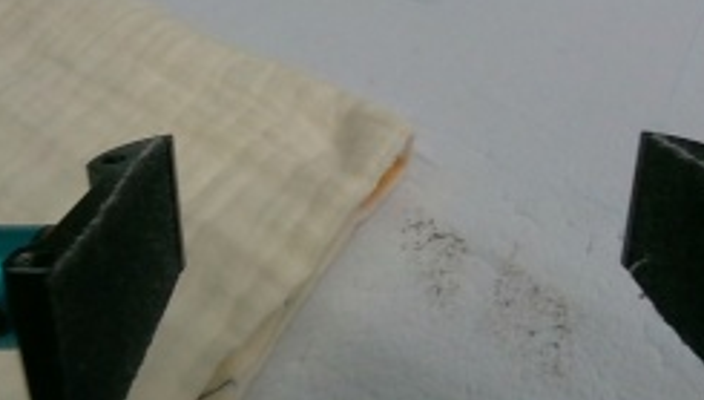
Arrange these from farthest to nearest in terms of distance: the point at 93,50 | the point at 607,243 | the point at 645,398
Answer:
the point at 93,50 → the point at 607,243 → the point at 645,398

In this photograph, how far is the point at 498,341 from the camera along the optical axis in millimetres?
153

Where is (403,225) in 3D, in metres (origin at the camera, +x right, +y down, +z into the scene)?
(0.014, 0.007, 0.171)

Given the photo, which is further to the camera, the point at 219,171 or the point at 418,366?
the point at 219,171

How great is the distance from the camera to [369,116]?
7.48 inches

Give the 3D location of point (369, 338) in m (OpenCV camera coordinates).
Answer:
(0.004, 0.032, 0.151)

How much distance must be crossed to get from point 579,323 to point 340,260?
61 mm

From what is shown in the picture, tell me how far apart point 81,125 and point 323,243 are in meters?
0.08

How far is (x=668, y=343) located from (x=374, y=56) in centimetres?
12.1

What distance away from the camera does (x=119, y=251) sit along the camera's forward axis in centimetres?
8.2

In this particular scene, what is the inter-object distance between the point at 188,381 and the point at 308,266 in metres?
0.04

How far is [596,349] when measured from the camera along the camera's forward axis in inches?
6.02

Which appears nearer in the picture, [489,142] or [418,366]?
[418,366]

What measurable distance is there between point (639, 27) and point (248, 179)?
15.3 centimetres

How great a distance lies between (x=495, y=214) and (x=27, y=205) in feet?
0.42

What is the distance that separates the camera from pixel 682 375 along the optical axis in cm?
15.0

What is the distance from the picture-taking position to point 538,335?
0.505 ft

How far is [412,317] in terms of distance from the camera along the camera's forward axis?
15.5cm

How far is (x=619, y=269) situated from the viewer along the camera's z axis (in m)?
0.17

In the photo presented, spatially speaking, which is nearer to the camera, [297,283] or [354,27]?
[297,283]

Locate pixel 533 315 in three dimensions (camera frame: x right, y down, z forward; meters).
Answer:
(0.044, 0.028, 0.157)

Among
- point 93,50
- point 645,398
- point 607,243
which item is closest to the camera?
point 645,398

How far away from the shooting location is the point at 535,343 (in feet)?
0.50
